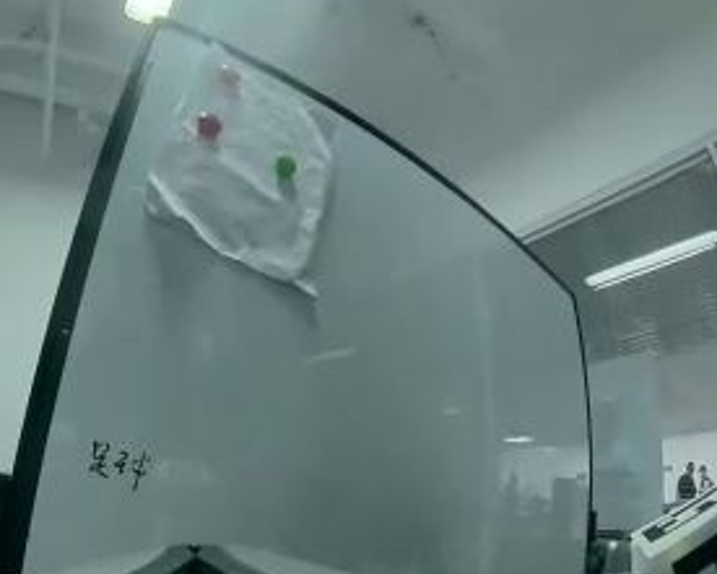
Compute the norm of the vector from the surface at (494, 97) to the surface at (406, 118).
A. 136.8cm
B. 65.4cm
B
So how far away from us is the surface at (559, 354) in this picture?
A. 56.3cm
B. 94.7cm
B
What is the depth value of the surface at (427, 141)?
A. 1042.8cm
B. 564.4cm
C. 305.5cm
C
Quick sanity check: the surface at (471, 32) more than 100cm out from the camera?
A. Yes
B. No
A
